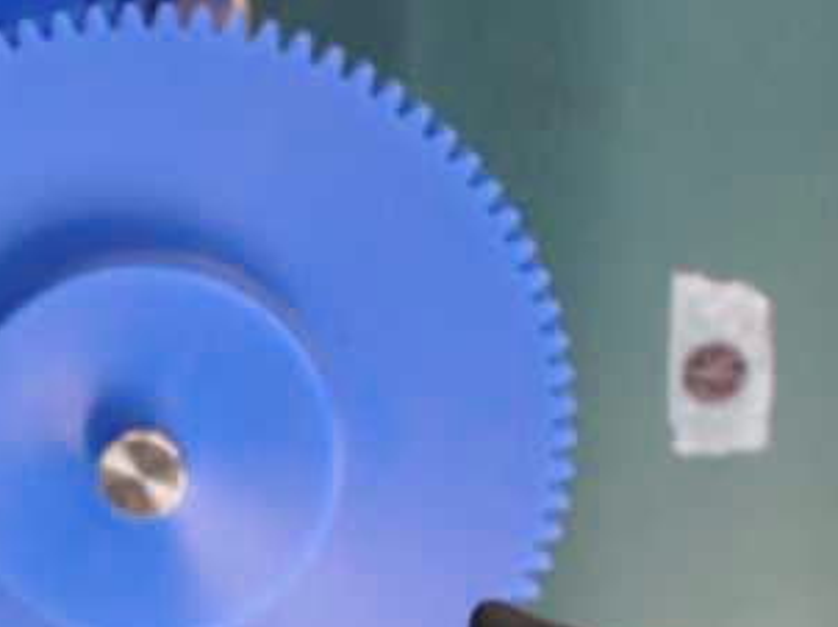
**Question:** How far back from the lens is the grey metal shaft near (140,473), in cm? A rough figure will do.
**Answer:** 25 cm

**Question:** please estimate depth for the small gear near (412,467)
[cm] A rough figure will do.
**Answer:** 26 cm

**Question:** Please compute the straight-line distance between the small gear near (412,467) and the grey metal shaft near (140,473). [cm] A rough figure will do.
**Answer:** 4 cm

